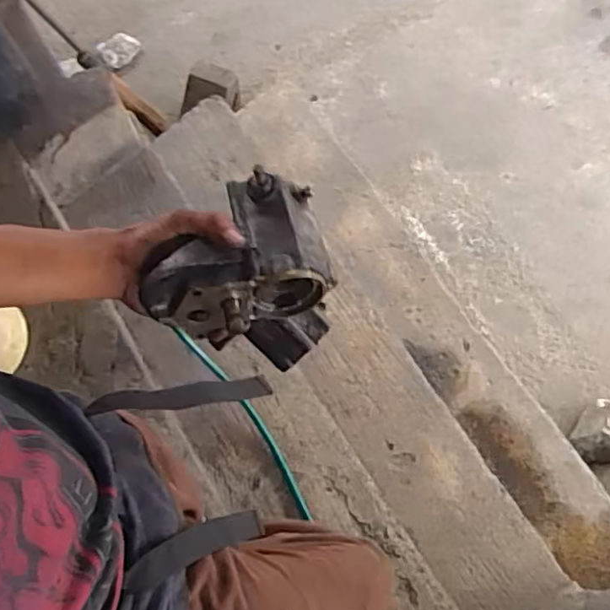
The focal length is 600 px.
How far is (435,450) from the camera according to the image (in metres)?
1.875

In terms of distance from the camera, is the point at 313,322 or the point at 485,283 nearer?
the point at 313,322

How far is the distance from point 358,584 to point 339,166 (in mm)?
2056

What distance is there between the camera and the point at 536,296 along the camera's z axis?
2.552m

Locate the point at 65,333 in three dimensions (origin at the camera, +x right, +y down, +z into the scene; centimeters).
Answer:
(-60.4, 7.3, 151.7)

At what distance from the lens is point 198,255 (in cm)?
49.2

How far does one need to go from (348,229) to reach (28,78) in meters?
1.267

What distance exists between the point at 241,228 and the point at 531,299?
228.5cm

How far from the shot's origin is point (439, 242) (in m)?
2.673

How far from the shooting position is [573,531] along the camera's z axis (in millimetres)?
2015

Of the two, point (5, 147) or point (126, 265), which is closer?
point (126, 265)

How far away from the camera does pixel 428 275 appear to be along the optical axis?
2355 mm

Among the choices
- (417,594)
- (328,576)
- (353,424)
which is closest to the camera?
(328,576)

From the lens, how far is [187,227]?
0.500 m

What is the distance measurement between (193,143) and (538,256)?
61.10 inches

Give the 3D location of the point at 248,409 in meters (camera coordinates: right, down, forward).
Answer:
(-0.157, 0.291, 1.652)

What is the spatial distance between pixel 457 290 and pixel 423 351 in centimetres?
45.3

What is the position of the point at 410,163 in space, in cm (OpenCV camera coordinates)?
(48.1, -64.5, 273.5)

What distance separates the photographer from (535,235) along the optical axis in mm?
2679

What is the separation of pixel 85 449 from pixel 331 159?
7.353 feet

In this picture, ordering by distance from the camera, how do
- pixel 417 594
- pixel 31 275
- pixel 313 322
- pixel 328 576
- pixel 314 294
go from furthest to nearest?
1. pixel 417 594
2. pixel 328 576
3. pixel 313 322
4. pixel 314 294
5. pixel 31 275

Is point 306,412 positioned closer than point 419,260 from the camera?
Yes

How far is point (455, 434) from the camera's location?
6.205ft
